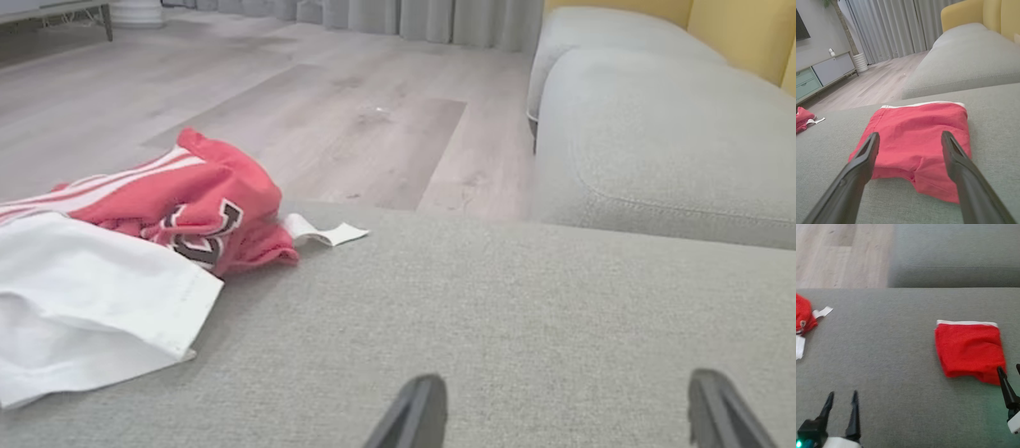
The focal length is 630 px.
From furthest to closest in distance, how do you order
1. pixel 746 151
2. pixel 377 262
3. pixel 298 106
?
pixel 298 106
pixel 746 151
pixel 377 262

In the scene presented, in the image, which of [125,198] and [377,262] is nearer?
[125,198]

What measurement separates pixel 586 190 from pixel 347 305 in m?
0.440

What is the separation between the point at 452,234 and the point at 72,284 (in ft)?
0.767

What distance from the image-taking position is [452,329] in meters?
0.331

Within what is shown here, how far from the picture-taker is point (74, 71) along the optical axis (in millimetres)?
2555

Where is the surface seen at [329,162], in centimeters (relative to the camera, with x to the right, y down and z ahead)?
(-16.7, -15.3, 179.2)

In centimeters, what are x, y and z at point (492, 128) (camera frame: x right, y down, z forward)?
(33.1, -32.8, 222.5)

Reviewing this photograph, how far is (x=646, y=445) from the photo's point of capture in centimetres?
24.5

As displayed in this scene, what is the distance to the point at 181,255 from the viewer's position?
351 mm

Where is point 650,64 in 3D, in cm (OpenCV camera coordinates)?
(53.5, -34.9, 132.3)

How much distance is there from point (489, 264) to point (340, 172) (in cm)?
135.2

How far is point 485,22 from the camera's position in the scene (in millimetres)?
3830

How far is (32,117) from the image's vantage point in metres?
2.025

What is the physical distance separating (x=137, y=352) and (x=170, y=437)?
0.174ft

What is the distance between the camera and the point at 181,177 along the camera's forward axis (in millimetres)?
376

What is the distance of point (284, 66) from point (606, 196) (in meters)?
2.340

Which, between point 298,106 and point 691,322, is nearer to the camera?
point 691,322

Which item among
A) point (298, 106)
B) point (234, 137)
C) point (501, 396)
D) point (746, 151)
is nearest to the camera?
point (501, 396)

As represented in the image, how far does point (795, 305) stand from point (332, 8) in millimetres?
3886

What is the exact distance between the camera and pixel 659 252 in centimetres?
44.3

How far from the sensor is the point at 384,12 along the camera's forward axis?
392.6 cm
